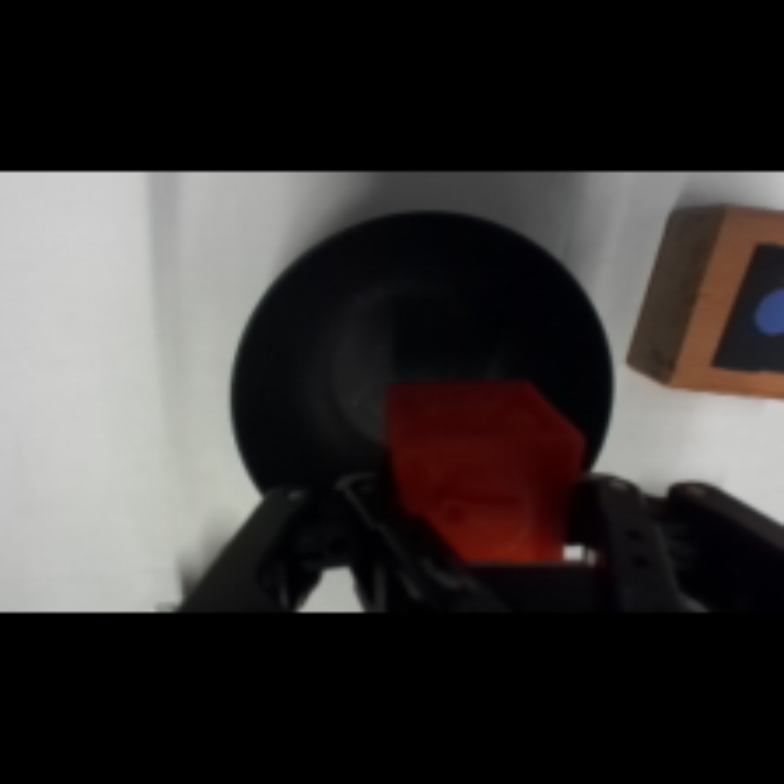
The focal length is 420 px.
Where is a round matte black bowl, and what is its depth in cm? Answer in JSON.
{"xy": [414, 299], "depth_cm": 23.3}
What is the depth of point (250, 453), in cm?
20.0
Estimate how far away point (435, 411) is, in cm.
13.5
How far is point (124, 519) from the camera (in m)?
0.278
